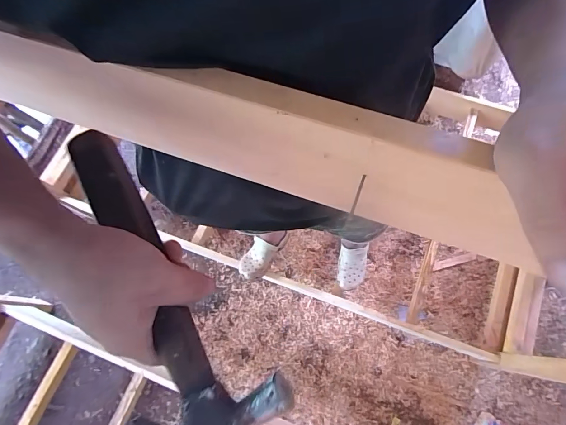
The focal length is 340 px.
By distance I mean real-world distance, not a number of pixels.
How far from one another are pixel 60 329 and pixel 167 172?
4.047 ft

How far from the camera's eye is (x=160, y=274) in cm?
25.6

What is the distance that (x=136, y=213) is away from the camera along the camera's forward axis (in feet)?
0.986

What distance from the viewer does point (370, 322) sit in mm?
1414

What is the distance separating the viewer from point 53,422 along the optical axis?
1.474m

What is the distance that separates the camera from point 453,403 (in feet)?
4.178

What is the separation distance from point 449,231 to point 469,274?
1.329 meters

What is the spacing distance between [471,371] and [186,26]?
1571 millimetres

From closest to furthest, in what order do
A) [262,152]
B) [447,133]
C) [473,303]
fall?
[447,133]
[262,152]
[473,303]

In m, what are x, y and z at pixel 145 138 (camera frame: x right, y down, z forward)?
(-0.147, -0.079, 0.388)

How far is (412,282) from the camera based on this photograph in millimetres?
1436

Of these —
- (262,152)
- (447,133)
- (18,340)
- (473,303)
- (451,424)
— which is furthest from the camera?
(18,340)

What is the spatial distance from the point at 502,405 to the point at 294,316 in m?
0.921

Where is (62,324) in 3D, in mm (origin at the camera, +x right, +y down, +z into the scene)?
(-847, 441, 1379)

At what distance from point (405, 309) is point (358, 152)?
133.6cm

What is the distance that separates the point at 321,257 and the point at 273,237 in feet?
1.171

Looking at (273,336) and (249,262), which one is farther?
(273,336)

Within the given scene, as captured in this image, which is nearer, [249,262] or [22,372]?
[249,262]

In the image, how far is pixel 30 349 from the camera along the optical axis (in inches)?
59.60

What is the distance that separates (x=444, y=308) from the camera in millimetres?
1377

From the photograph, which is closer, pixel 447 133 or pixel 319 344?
pixel 447 133

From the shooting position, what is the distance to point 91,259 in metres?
0.239

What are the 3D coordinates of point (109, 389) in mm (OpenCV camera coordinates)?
(-757, 786, 1529)
